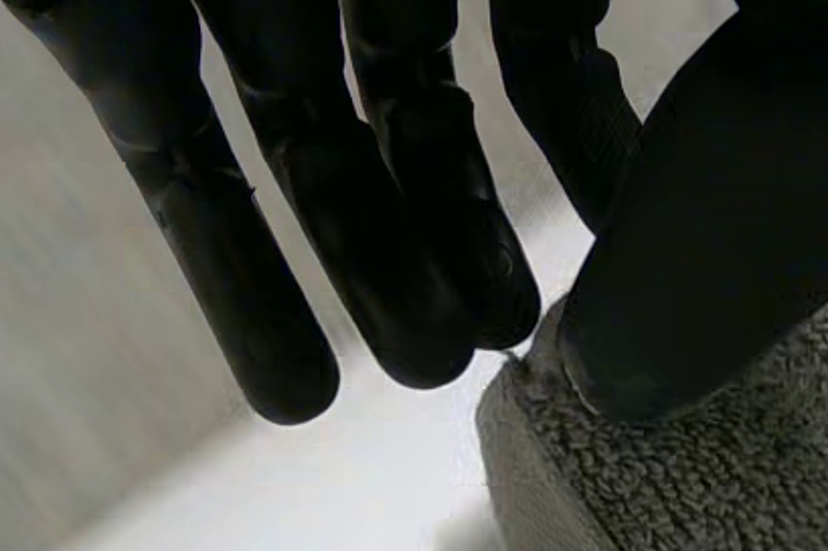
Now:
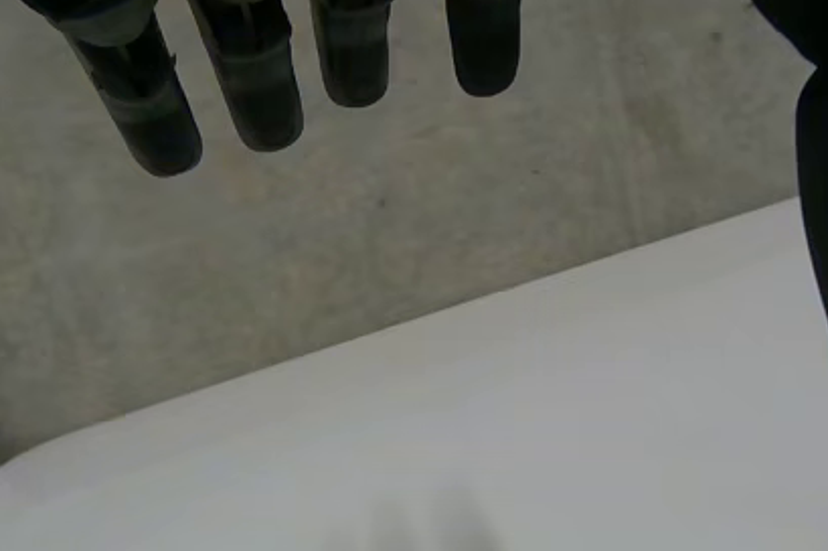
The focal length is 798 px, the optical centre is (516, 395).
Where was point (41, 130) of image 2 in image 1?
out of view
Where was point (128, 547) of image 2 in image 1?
out of view
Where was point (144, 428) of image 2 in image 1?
[122, 535]
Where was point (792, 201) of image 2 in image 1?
hidden
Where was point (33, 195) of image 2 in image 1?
out of view
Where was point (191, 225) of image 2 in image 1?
[101, 312]
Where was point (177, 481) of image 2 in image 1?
out of view
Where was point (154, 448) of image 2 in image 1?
out of view
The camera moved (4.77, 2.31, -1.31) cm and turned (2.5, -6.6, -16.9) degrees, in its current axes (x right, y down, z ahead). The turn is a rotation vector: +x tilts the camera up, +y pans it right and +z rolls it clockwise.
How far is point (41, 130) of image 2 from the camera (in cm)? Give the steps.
Same point in image 1: out of view, so can't triangulate
Estimated depth: about 58.1 cm
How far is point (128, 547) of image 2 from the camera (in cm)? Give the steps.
Same point in image 1: out of view, so can't triangulate
Estimated depth: about 41.4 cm
